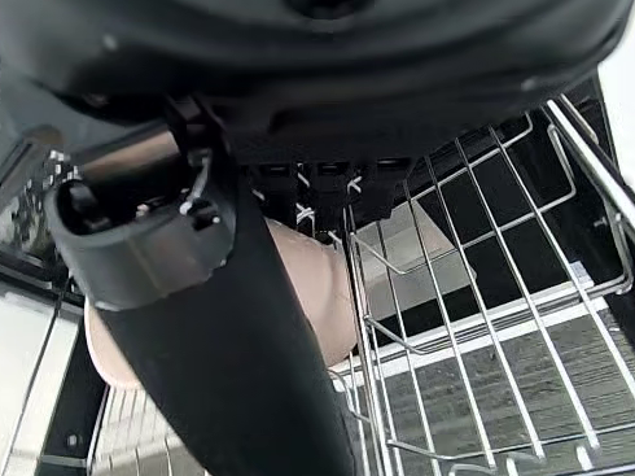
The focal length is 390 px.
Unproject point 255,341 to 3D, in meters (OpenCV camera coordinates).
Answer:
(-0.011, 0.018, 0.065)

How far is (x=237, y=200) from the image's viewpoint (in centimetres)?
6.4

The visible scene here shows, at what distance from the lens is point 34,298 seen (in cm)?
40.8

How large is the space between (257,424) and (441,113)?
2.43 inches

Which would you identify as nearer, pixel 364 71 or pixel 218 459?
pixel 364 71

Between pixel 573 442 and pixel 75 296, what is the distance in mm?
467

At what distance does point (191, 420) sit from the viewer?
67 mm

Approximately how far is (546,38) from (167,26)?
0.147 ft

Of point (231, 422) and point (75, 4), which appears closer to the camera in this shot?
point (75, 4)

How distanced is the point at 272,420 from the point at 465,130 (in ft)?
0.198

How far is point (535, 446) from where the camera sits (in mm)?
210

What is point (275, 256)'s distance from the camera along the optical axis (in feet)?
0.232

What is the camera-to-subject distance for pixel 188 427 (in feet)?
0.223

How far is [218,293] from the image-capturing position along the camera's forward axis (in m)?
0.060

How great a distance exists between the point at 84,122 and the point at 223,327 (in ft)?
0.118

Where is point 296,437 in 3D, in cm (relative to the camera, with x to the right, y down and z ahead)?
(-0.4, 4.0, 7.5)

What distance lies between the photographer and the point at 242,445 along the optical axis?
7.2 centimetres

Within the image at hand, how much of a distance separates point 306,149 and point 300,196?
0.250ft

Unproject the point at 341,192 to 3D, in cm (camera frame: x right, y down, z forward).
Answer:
(0.8, -1.6, 14.2)

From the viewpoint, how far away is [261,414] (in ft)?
0.230
